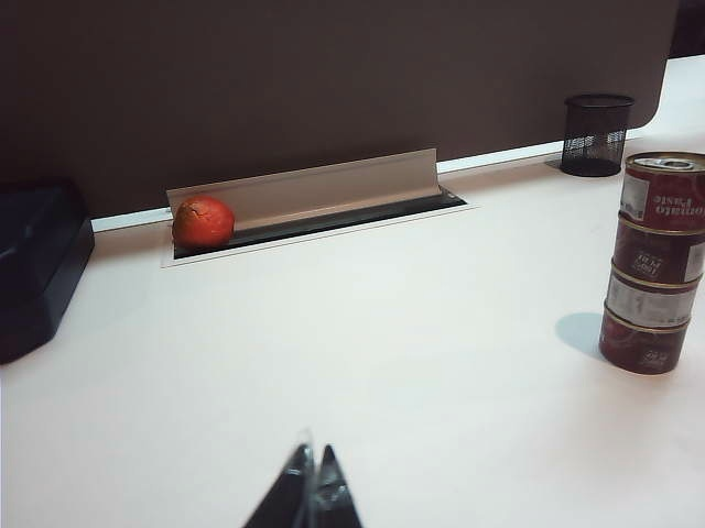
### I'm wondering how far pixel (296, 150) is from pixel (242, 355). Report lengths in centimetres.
36.5

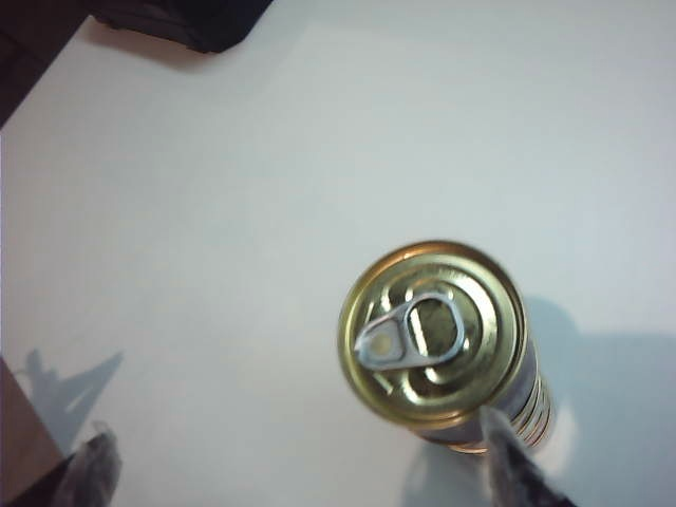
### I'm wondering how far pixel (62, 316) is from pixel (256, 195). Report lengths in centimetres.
25.2

